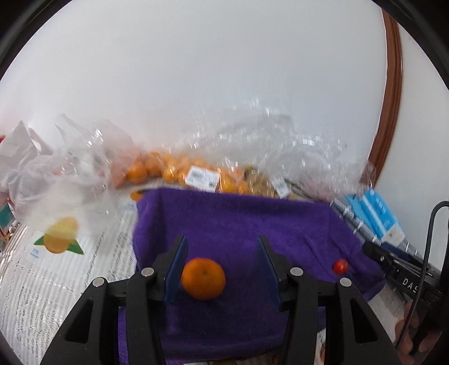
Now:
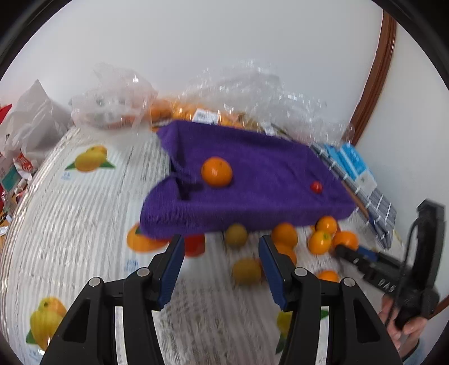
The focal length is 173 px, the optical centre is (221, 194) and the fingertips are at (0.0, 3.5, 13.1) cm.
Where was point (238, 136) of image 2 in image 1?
[241, 205]
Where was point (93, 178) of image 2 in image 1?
[60, 263]
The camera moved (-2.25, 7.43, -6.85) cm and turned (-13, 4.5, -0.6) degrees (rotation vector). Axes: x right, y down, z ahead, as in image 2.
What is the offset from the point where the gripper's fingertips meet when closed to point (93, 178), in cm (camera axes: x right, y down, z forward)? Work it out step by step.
Same point in image 1: (60, 263)
Lens distortion: too large to triangulate
Depth ≈ 18.8 cm
Right of the camera ≈ -17.5 cm
Down from the camera ≈ -2.3 cm
From the fingertips = (right, down, depth) - fingertips = (-17.5, -2.3, 18.8) - (0.0, 3.5, 13.1) = (-17.5, -5.8, 5.7) cm
Between the fingers? no
